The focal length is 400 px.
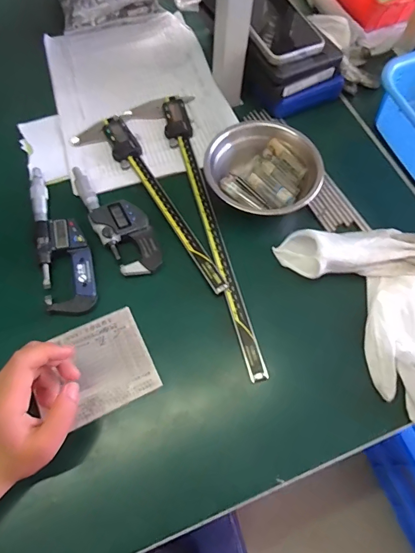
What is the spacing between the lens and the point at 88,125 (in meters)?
0.516

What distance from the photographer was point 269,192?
0.462 m

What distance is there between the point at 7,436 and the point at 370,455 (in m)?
0.894

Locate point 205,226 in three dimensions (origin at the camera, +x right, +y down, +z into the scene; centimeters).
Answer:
(-0.2, -5.7, 44.9)

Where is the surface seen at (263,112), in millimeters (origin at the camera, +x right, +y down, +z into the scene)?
(75, -219, 528)

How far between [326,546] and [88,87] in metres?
1.032

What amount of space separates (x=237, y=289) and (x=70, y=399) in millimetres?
192

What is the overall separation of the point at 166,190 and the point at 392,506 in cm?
90.3

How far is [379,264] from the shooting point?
0.413 m

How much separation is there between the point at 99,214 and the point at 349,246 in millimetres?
269

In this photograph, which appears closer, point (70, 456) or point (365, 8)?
point (70, 456)

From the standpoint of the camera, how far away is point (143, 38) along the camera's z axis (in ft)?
1.899

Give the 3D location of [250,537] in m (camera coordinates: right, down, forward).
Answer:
(0.101, 0.608, 0.924)

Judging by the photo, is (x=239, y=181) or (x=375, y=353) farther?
(x=239, y=181)

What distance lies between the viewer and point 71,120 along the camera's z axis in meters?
0.511

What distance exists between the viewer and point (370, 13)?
0.574 metres

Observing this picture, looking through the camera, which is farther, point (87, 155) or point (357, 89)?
point (357, 89)

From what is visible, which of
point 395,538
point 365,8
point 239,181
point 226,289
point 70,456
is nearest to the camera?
point 70,456

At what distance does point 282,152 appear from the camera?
45.8 cm

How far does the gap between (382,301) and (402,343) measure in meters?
0.045

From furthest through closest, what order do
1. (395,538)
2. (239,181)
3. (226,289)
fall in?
(395,538) → (239,181) → (226,289)

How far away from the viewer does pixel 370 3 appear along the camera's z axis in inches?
22.34

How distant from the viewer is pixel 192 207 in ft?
1.508
